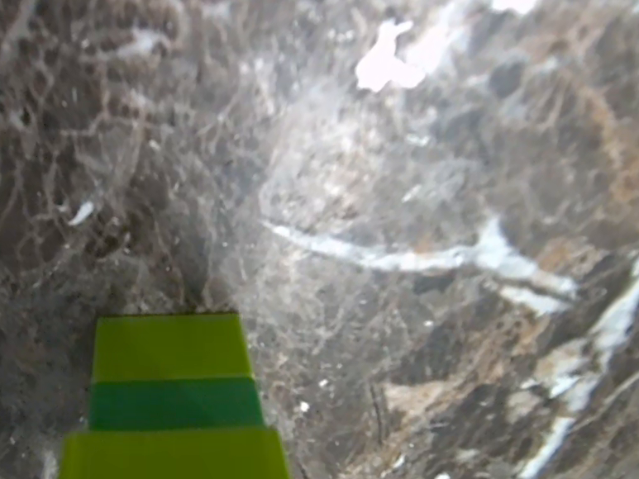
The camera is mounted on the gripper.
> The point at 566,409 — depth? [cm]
16.5 centimetres
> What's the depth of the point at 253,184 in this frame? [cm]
10.8 centimetres
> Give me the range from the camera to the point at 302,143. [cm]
10.7 centimetres
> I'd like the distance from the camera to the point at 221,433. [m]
0.078 metres
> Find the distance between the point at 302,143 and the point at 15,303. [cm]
6.6 centimetres
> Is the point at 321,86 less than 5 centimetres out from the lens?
Nope
